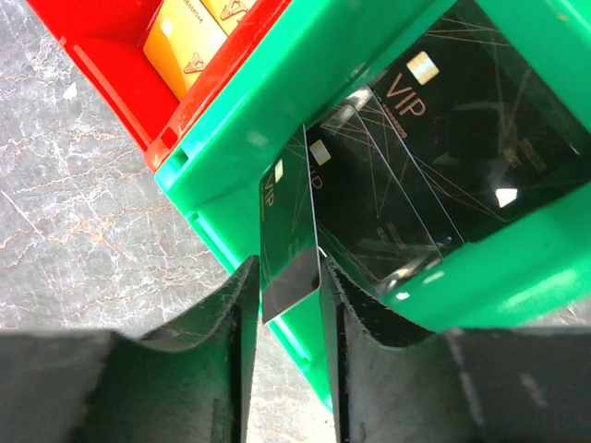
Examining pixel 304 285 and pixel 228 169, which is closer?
pixel 304 285

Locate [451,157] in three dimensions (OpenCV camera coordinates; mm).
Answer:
(67, -28, 154)

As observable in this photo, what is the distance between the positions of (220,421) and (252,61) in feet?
0.34

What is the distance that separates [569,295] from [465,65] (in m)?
0.10

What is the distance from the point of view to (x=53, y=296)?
1.131ft

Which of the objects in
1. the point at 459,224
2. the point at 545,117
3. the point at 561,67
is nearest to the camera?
the point at 561,67

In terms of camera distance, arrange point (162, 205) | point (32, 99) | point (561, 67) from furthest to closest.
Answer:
point (32, 99) > point (162, 205) > point (561, 67)

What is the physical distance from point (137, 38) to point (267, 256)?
165 mm

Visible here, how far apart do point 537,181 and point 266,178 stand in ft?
0.40

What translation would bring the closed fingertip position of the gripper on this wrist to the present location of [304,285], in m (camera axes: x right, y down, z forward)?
(0.006, 0.006, -0.016)

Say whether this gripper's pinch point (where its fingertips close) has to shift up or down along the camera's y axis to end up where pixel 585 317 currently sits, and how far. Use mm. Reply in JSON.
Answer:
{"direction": "down", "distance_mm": 26}

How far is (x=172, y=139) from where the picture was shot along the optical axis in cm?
14.1

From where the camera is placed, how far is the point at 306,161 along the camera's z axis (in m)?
0.16

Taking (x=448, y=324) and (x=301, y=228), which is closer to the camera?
(x=448, y=324)

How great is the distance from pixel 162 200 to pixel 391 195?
0.542 feet

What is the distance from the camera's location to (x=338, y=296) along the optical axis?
0.331ft

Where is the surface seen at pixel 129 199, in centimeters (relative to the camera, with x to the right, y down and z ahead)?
(-12.4, -1.7, 27.2)

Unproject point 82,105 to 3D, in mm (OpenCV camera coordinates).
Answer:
(-160, -89, 272)

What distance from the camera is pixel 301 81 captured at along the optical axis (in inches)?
5.26

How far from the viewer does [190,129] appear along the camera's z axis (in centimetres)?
13.5

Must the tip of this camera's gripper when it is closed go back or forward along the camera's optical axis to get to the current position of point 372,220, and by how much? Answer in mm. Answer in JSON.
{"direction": "forward", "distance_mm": 29}

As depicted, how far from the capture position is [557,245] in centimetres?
11.3

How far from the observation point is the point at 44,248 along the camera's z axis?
33.4cm

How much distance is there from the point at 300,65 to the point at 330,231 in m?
0.09

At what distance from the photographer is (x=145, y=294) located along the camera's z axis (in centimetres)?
28.7

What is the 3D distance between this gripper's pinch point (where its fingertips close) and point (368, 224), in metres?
0.05

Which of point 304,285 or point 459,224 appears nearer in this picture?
point 304,285
